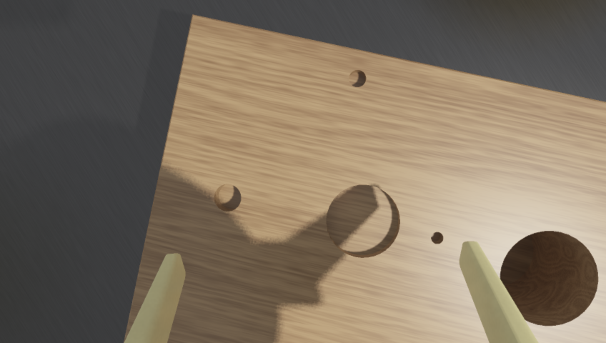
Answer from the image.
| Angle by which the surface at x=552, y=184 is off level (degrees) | 0 deg |
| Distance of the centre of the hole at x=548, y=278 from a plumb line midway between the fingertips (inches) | 3 inches |
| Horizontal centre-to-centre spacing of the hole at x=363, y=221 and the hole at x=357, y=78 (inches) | 2 inches |
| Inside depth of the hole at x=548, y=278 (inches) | 2 inches |
